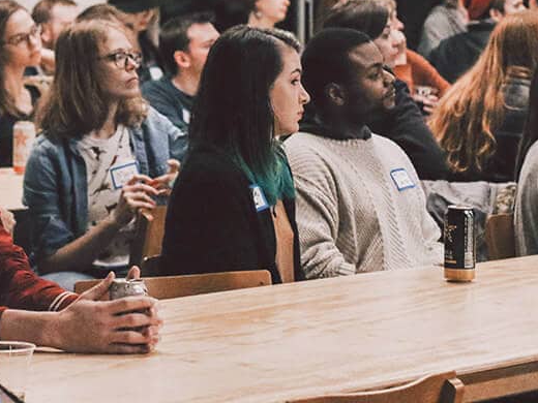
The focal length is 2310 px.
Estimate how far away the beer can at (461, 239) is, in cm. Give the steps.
Opposite edges: (458, 206), (459, 282)
Physical size ~ 19.7 cm
Apparent size = sqrt((459 - 458)**2 + (282 - 206)**2) = 76 px
Depth = focal length * physical size / apparent size = 2310 * 19.7 / 76 = 598.8 cm
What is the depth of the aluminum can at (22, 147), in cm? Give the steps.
Opposite edges: (23, 120), (22, 173)
Physical size ~ 22.0 cm
Apparent size = sqrt((23 - 22)**2 + (173 - 120)**2) = 53 px
Depth = focal length * physical size / apparent size = 2310 * 22.0 / 53 = 958.9 cm
